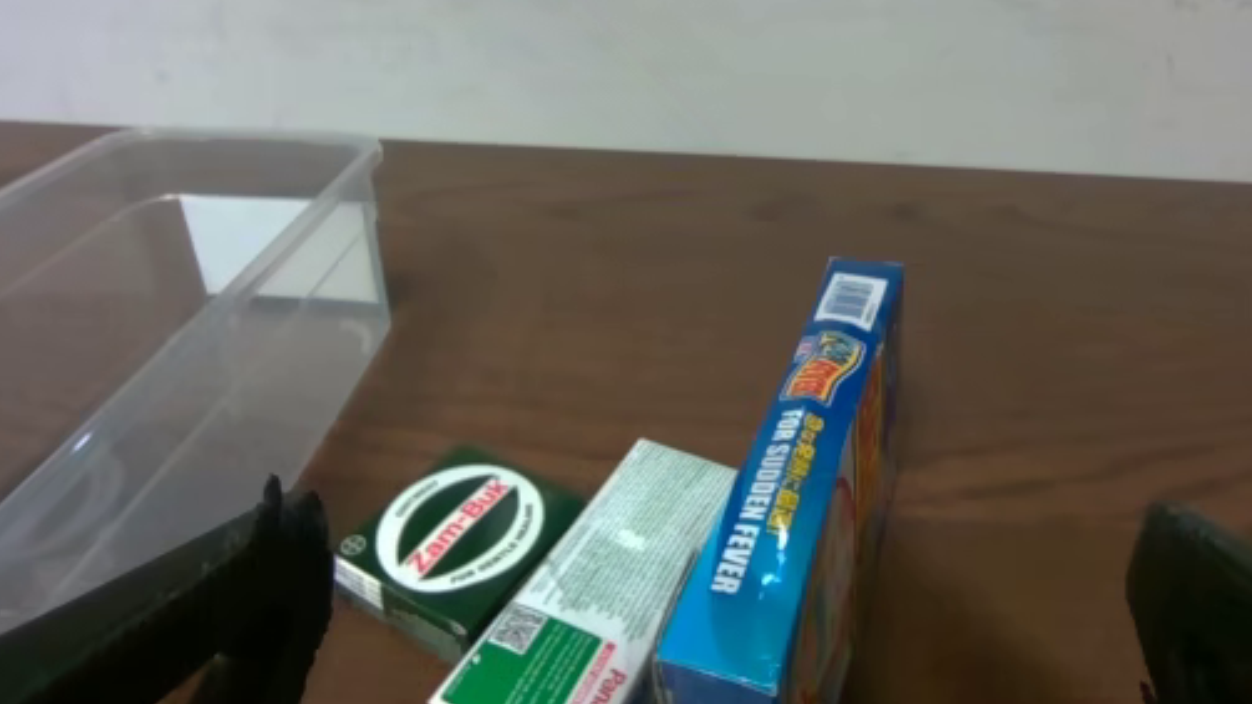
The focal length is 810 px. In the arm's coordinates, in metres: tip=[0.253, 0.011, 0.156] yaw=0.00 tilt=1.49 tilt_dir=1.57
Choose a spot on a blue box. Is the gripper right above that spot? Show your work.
Blue box: at (755, 645)
Where the gripper would land: below the image
Error right in the image ≈ 0.004 m
Error up in the image ≈ 0.037 m
Image right, in the arm's axes = (cos(yaw), sin(yaw)) = (cos(0.00), sin(0.00)) = (1.000, 0.000)
Image up, in the arm's axes = (-sin(yaw), cos(yaw)) = (0.000, 1.000)
Move = error right * image right + error up * image up = 0.004 * (1.000, 0.000) + 0.037 * (0.000, 1.000) = (0.004, 0.037) m
New position = tip + move = (0.253, 0.011) + (0.004, 0.037) = (0.257, 0.048) m
Distance to move = sqrt(0.004^2 + 0.037^2) = 0.037 m
Lined up (within 0.02 m)? 0.037 >= 0.02, so no
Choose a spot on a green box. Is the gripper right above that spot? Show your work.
Green box: at (441, 555)
Where the gripper would land: below the image
Error right in the image ≈ -0.097 m
Error up in the image ≈ 0.120 m
Image right, in the arm's axes = (cos(yaw), sin(yaw)) = (cos(0.00), sin(0.00)) = (1.000, 0.000)
Image up, in the arm's axes = (-sin(yaw), cos(yaw)) = (0.000, 1.000)
Move = error right * image right + error up * image up = -0.097 * (1.000, 0.000) + 0.120 * (0.000, 1.000) = (-0.097, 0.120) m
New position = tip + move = (0.253, 0.011) + (-0.097, 0.120) = (0.156, 0.131) m
Distance to move = sqrt((-0.097)^2 + 0.120^2) = 0.154 m
Lined up (within 0.02 m)? 0.154 >= 0.02, so no
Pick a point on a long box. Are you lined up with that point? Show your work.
Long box: at (556, 665)
Where the gripper would land: below the image
Error right in the image ≈ -0.052 m
Error up in the image ≈ 0.081 m
Image right, in the arm's axes = (cos(yaw), sin(yaw)) = (cos(0.00), sin(0.00)) = (1.000, 0.000)
Image up, in the arm's axes = (-sin(yaw), cos(yaw)) = (0.000, 1.000)
Move = error right * image right + error up * image up = -0.052 * (1.000, 0.000) + 0.081 * (0.000, 1.000) = (-0.052, 0.081) m
New position = tip + move = (0.253, 0.011) + (-0.052, 0.081) = (0.201, 0.092) m
Distance to move = sqrt((-0.052)^2 + 0.081^2) = 0.096 m
Lined up (within 0.02 m)? 0.096 >= 0.02, so no
